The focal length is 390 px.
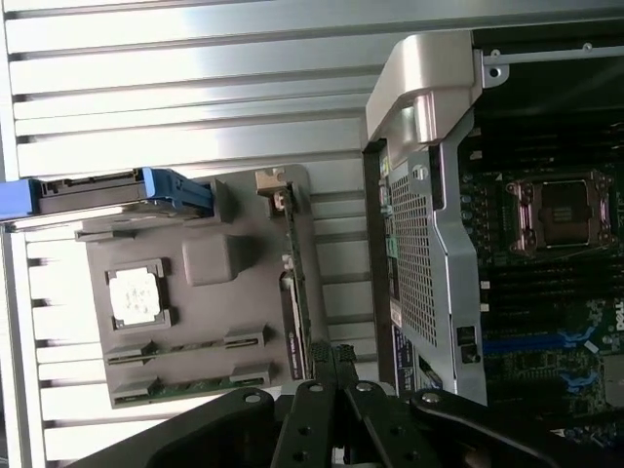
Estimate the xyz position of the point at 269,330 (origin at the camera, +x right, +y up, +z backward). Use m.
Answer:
(-0.039, -0.086, -0.362)

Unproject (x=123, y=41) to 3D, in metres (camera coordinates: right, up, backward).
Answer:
(-0.182, 0.192, -0.369)

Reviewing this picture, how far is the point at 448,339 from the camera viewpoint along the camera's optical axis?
0.21m

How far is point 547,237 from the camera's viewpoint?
35.1 cm

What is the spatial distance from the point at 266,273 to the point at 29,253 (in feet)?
0.77

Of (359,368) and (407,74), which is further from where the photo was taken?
(359,368)

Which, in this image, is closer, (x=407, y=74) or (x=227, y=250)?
(x=407, y=74)

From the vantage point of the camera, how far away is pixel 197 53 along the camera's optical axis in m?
0.37

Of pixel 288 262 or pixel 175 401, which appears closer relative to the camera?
pixel 288 262

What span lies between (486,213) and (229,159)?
9.65 inches

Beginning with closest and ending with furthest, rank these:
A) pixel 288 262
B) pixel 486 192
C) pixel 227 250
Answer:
pixel 227 250 < pixel 288 262 < pixel 486 192

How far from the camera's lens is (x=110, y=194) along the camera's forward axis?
0.22 m

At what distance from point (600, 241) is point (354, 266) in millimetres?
226

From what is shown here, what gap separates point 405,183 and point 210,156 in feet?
0.64

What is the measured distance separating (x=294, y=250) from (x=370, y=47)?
0.719 ft

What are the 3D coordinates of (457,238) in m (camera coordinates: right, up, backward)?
(0.081, 0.000, -0.211)

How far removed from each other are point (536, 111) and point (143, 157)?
0.37 m

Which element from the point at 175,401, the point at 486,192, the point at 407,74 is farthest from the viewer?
the point at 175,401

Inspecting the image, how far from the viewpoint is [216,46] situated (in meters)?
0.37

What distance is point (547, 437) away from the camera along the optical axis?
82 mm

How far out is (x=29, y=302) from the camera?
0.37m

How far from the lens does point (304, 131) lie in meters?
0.37

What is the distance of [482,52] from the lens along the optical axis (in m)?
0.20
